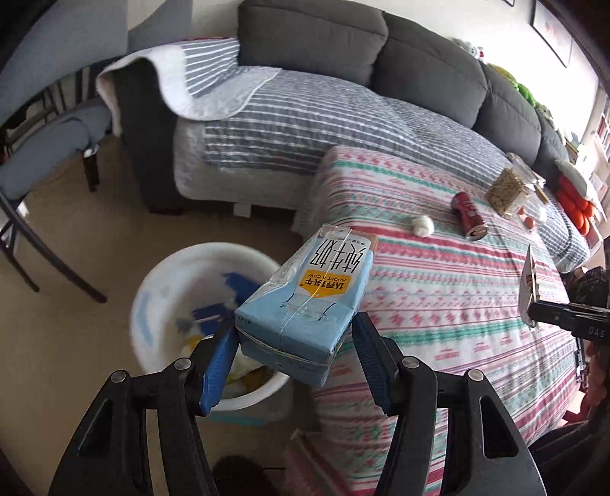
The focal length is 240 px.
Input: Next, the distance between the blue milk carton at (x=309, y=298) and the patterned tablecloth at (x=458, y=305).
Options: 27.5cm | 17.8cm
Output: 27.5cm
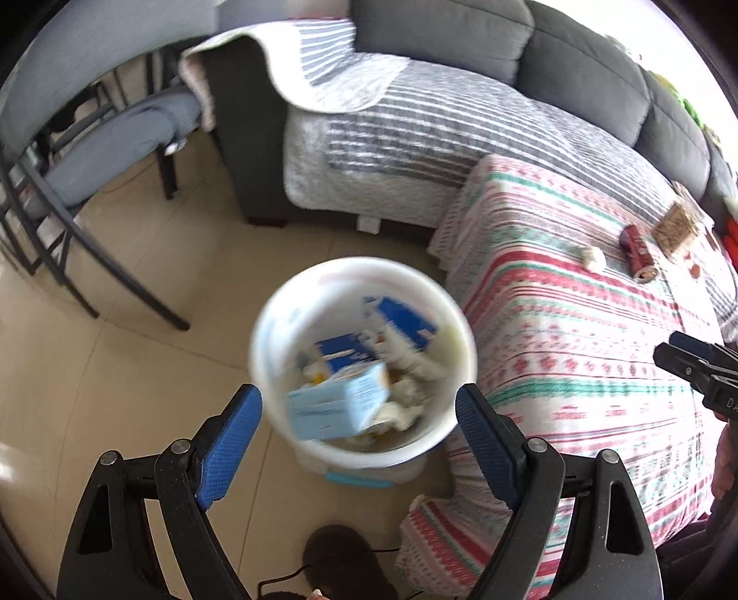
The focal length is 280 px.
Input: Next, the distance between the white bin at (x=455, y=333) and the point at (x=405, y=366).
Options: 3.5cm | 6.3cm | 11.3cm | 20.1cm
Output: 6.3cm
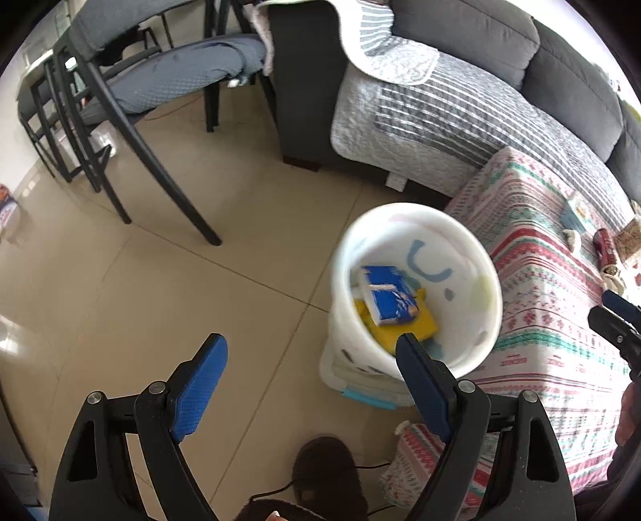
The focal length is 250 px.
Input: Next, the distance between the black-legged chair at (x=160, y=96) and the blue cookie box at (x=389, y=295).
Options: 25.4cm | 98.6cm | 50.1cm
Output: 50.1cm
